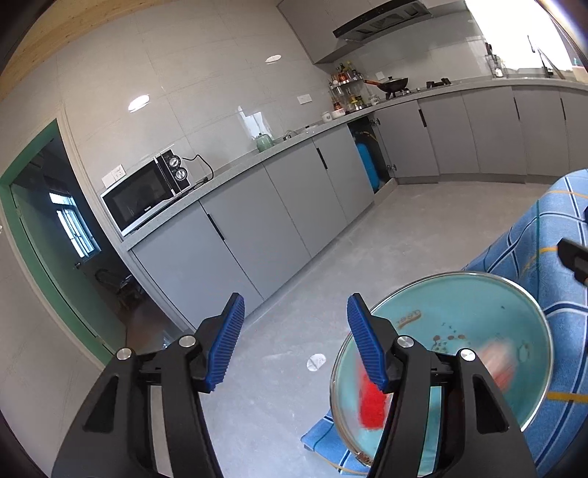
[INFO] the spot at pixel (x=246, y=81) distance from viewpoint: 61.8 inches
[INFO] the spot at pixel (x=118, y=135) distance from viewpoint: 42.9 inches
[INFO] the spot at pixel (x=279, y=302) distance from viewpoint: 52.0 inches
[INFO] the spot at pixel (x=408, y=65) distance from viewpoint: 59.2 inches
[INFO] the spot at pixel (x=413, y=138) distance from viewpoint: 61.4 inches
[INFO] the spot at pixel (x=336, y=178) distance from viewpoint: 57.8 inches
